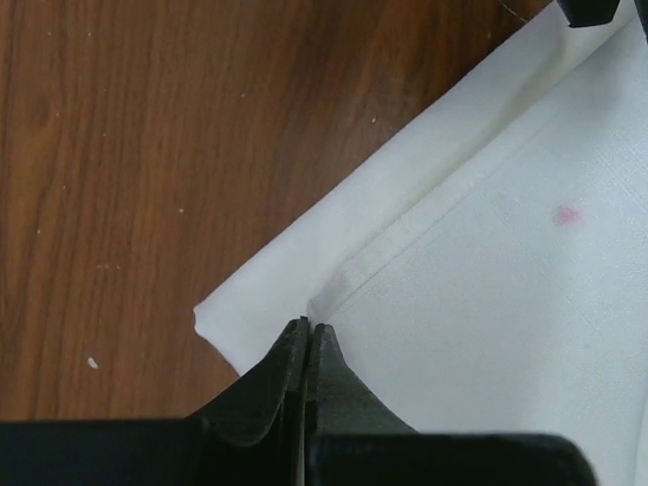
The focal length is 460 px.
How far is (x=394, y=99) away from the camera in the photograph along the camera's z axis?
0.190 meters

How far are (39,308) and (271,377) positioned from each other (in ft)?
0.607

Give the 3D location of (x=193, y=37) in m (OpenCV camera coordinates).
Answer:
(-0.058, -0.091, 0.207)

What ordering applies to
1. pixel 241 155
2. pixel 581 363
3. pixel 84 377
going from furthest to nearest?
pixel 84 377 → pixel 241 155 → pixel 581 363

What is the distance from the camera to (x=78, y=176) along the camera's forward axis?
0.221 metres

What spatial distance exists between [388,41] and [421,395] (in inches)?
5.63

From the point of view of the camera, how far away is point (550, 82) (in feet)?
0.564

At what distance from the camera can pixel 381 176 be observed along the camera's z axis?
187 mm

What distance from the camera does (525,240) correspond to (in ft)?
0.556

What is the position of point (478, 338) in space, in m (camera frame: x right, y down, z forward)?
(0.059, 0.037, 0.174)

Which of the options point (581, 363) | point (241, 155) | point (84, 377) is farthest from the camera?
point (84, 377)

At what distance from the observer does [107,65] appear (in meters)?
0.216

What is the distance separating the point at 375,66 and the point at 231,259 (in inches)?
4.04

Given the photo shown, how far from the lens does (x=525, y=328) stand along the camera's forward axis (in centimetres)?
17.1

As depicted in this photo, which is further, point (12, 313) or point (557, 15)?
point (12, 313)

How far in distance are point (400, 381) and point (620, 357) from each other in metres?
0.083

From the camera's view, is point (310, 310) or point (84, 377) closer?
point (310, 310)

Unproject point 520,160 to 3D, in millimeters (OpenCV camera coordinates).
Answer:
(73, -31, 170)

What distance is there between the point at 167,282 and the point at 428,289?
118mm

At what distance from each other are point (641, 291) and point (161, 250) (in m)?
0.199

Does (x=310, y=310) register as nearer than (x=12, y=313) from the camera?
Yes

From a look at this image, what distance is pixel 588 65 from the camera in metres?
0.167

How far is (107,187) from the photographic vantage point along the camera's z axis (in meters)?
0.218
